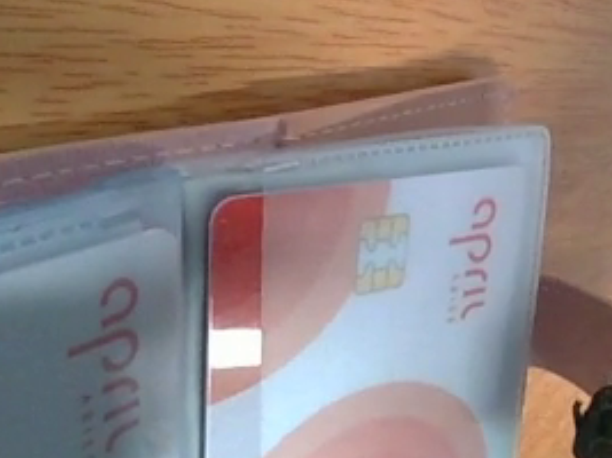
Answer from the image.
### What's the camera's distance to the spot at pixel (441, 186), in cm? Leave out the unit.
12.6

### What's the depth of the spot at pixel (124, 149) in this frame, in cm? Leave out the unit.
10.3

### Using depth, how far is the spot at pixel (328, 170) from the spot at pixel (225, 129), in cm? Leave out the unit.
1.4

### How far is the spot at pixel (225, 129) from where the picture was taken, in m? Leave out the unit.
0.114

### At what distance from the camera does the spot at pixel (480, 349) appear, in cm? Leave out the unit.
14.2

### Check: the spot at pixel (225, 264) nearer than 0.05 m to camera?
no

